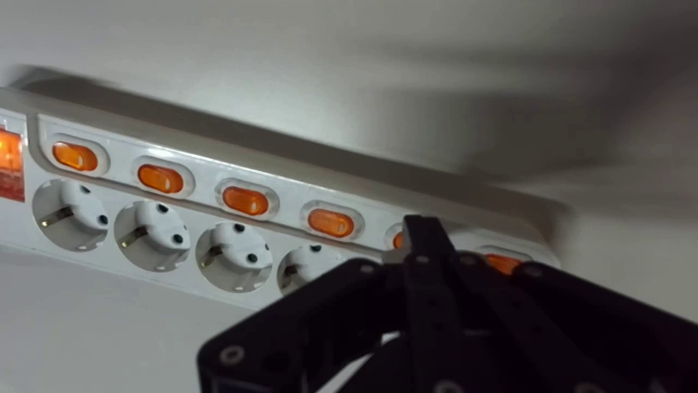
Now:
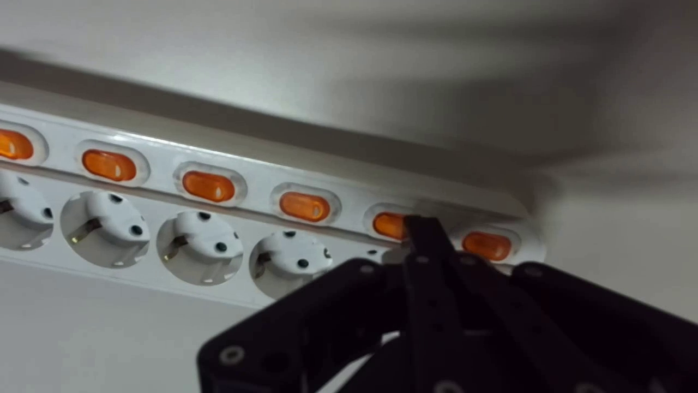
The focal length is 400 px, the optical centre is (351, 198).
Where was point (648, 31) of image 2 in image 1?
[663, 72]
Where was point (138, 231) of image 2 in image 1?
[179, 240]
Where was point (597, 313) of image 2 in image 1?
on the gripper
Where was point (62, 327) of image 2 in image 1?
[103, 327]
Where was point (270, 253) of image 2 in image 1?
[297, 266]
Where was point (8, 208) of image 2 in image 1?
[69, 214]
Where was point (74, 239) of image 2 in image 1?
[124, 243]
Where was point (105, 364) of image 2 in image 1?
[137, 365]
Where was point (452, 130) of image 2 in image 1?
[472, 159]
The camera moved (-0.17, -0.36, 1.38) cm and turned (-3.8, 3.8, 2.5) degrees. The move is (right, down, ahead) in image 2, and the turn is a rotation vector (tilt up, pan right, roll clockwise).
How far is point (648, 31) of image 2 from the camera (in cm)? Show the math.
Same point in image 1: (663, 72)
Lens distortion: small
Without the rotation = (663, 72) rotated by (3.8, -3.8, -2.5) degrees = (623, 36)
Disparity in x = 623 - 648 = -25 px
Pixels from centre = 623 - 351 = 272 px
Depth = (focal length × move right - pixels from centre × move ahead) / disparity = (400 × (-0.17) - 272 × 1.38) / (-25) = (-68 - 375.36) / (-25) = -443.36 / (-25) = 17.7 cm
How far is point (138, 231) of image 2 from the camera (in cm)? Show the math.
Same point in image 1: (179, 240)
Lens distortion: small
Without the rotation = (179, 240) rotated by (3.8, -3.8, -2.5) degrees = (149, 222)
Disparity in x = 149 - 138 = 11 px
Pixels from centre = 149 - 351 = -202 px
Depth = (focal length × move right - pixels from centre × move ahead) / disparity = (400 × (-0.17) - (-202) × 1.38) / 11 = (-68 - (-278.76)) / 11 = 210.76 / 11 = 19.2 cm
